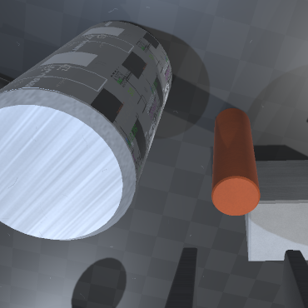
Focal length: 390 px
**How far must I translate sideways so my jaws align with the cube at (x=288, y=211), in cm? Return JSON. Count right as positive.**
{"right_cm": 3.5}

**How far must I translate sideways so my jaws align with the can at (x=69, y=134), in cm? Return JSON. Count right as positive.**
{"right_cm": -5.9}

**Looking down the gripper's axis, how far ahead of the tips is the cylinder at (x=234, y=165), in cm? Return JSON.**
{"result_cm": 6.8}

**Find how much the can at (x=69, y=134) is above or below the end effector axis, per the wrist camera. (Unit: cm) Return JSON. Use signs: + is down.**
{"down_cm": -4.2}

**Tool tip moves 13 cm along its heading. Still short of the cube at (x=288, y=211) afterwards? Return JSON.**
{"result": false}

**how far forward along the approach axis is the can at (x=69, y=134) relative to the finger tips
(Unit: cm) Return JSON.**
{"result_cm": 1.7}

